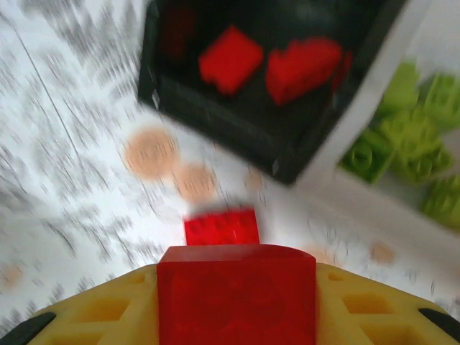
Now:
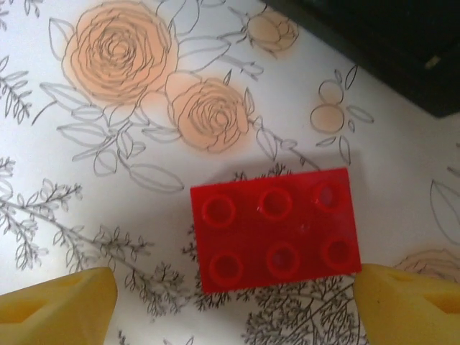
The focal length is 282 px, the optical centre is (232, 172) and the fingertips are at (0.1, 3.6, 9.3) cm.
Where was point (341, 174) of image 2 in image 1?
[251, 212]
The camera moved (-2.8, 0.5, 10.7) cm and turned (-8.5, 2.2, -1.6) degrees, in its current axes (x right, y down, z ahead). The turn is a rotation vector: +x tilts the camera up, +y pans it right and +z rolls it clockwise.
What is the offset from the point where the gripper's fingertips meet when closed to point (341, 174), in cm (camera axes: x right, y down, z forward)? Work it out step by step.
Match in image 1: (251, 212)
Lens distortion: small
Without the rotation = (251, 212) rotated by (8.5, -2.2, 1.6) degrees = (239, 170)
Disparity in x = 239 - 341 = -102 px
Pixels from centre = 239 - 232 = 7 px
Depth = (focal length · move right - pixels from centre · move ahead) / disparity = (282 · (-2.8) - 7 · 10.7) / (-102) = (-789.6 - 74.9) / (-102) = -864.5 / (-102) = 8.5 cm
Right of the camera = (x - centre x) · depth / focal length = (341 - 232) · 8.5 / 282 = 3.3 cm
Down from the camera = (y - centre y) · depth / focal length = (174 - 172) · 8.5 / 282 = 0.1 cm
Offset = (right, down, depth) - fingertips = (3.3, 0.1, 8.5) - (0.1, 3.6, 9.3) = (3.2, -3.5, -0.8) cm
If I closed now, would that point be between the fingertips? no
